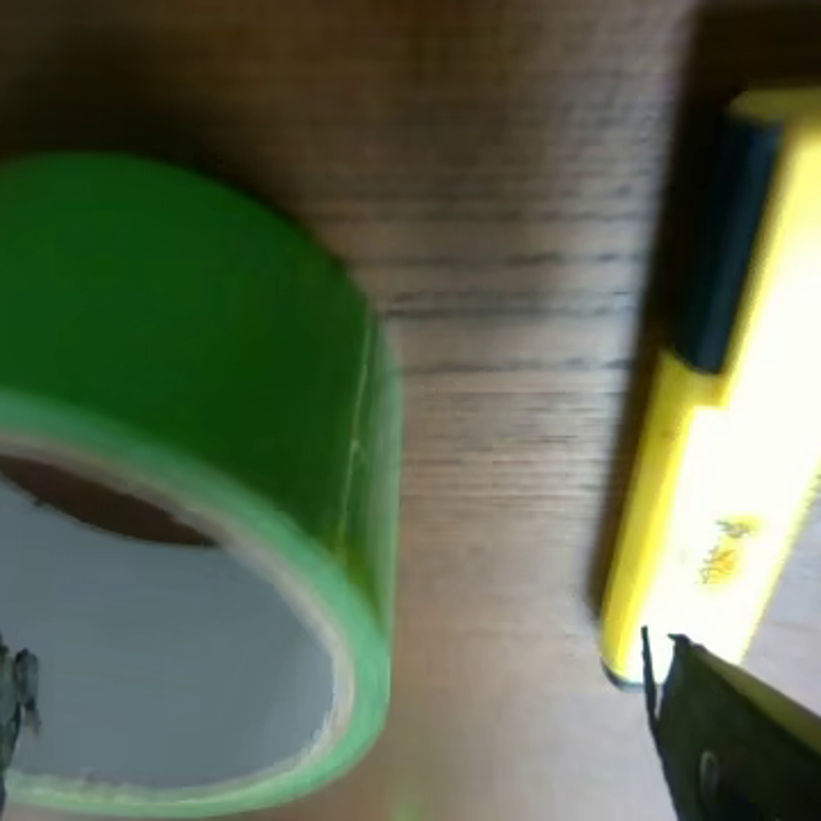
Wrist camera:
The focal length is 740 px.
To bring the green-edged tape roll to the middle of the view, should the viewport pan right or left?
left
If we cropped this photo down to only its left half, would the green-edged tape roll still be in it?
yes
